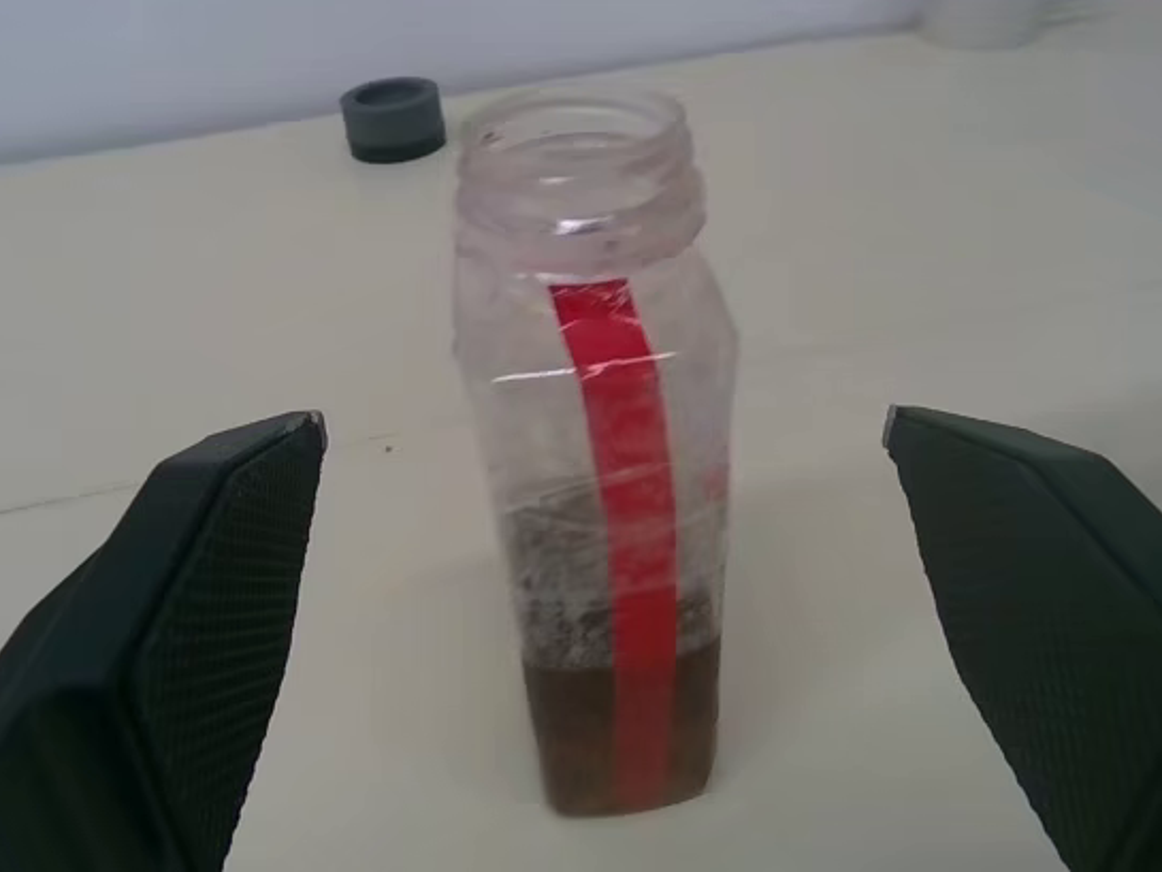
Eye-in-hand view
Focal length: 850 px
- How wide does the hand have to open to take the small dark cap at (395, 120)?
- Close to 6.0 cm.
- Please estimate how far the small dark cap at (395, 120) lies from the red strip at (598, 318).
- Estimated: 41.8 cm.
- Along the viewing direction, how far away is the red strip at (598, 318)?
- About 14.1 cm.
